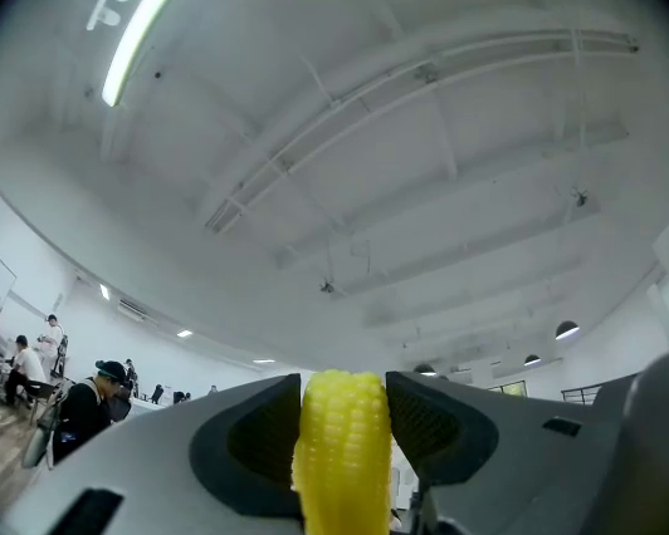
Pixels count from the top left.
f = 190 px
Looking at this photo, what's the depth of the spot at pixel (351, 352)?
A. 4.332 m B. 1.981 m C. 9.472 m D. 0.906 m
A.
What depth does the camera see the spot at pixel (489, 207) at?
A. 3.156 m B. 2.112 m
B.
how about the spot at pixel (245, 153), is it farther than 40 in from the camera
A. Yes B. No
A.
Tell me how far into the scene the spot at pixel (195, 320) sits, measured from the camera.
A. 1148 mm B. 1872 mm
B.
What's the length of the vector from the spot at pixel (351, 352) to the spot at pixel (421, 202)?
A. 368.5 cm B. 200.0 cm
A.
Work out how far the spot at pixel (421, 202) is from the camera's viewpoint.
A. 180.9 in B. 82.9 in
B.
